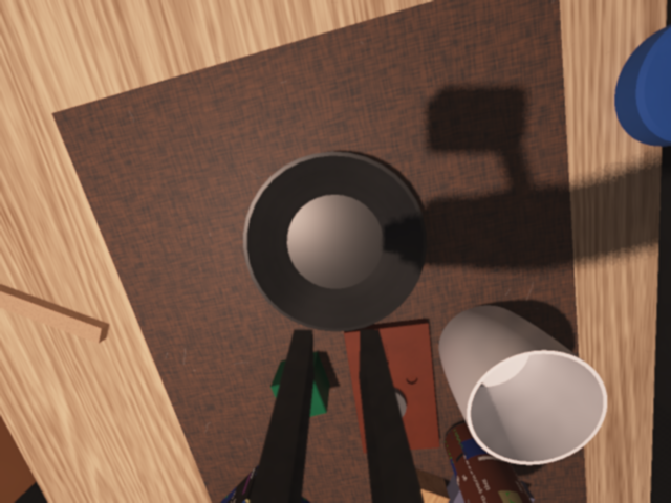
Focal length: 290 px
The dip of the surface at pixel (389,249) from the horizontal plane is 27°.
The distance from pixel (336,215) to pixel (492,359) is 6.5 inches.
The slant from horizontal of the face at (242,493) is 89°.
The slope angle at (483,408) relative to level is 87°.
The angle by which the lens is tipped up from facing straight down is 14°.
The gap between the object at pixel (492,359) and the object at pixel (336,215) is 2.2 inches.
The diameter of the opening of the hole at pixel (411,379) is 0.4 inches.
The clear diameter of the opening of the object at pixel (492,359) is 3.6 inches.
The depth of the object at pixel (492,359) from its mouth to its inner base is 3.1 inches.
